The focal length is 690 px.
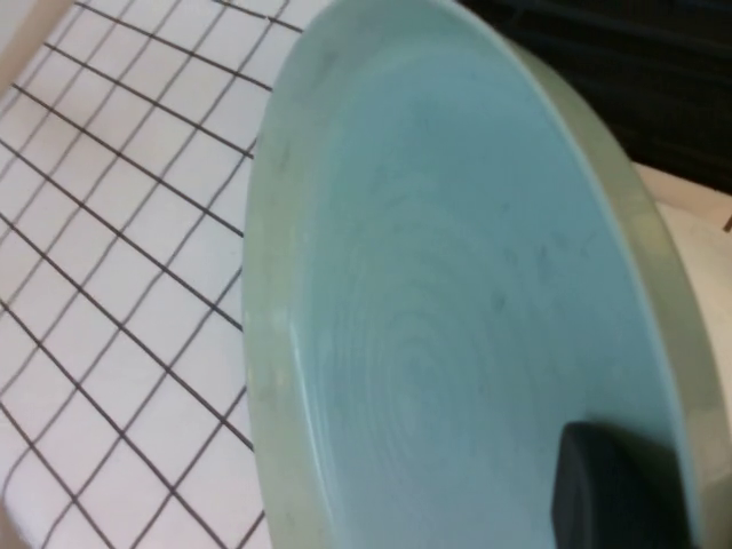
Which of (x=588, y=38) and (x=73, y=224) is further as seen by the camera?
(x=73, y=224)

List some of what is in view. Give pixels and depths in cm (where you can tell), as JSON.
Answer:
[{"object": "gridded table", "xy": [125, 264], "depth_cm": 34.8}, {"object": "plate", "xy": [459, 299]}]

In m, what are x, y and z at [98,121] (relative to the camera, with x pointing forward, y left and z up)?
(0.400, 0.148, 0.093)

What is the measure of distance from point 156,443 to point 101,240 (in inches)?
4.70

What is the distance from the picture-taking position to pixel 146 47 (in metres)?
0.404

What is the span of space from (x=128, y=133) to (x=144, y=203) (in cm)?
5.1

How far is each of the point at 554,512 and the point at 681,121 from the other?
0.187 m

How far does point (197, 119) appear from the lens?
0.365 meters

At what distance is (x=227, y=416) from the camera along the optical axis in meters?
0.292

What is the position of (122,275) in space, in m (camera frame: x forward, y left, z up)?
(0.347, 0.117, 0.004)

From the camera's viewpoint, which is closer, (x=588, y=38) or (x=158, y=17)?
(x=588, y=38)

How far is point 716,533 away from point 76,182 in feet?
1.213

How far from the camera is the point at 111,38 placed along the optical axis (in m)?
0.424

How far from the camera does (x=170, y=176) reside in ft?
1.177

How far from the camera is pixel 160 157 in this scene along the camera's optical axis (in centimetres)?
36.7

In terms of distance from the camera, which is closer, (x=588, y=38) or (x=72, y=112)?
(x=588, y=38)

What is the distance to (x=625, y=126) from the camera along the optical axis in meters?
0.263

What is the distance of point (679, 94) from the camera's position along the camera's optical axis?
0.256m
